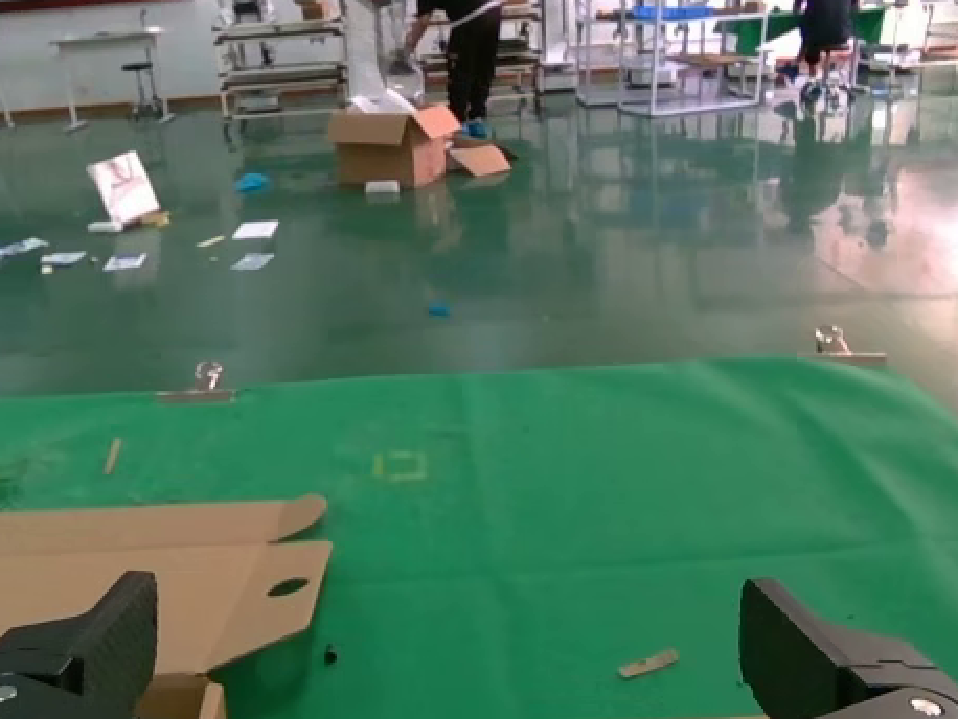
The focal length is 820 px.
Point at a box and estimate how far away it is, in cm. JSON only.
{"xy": [383, 145], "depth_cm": 448.1}
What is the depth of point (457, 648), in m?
0.45
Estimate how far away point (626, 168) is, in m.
4.84
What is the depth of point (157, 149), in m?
6.06
